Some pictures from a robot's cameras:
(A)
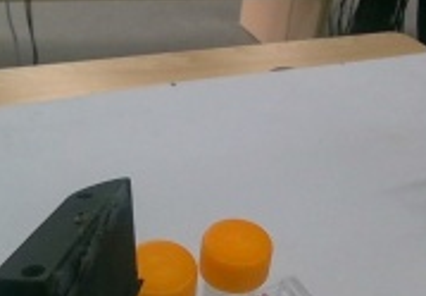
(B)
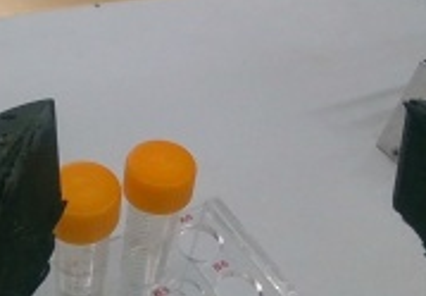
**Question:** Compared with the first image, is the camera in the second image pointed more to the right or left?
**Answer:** right

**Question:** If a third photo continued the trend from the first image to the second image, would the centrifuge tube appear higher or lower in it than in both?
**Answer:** higher

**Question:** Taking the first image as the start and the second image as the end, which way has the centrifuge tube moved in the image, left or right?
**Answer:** left

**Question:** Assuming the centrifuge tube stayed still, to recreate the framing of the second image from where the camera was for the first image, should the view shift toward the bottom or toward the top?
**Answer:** toward the bottom

